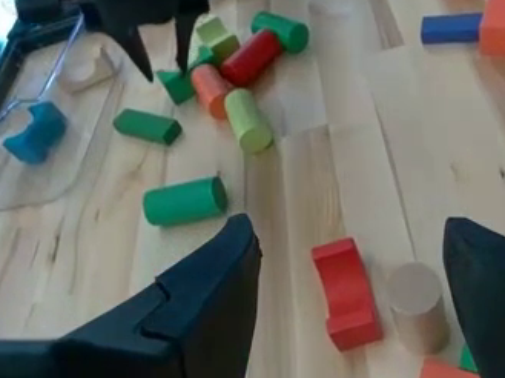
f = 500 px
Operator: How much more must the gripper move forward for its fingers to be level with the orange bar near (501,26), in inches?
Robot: I'd say 13.2 inches.
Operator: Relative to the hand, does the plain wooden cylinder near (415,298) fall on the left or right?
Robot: From what I can see, right.
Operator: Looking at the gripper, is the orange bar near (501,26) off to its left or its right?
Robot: Easy: right.
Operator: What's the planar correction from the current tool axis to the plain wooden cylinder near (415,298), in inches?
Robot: You'd move 1.8 inches to the right and 4.0 inches down.
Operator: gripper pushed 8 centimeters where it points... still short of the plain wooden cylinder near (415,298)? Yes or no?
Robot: Yes.
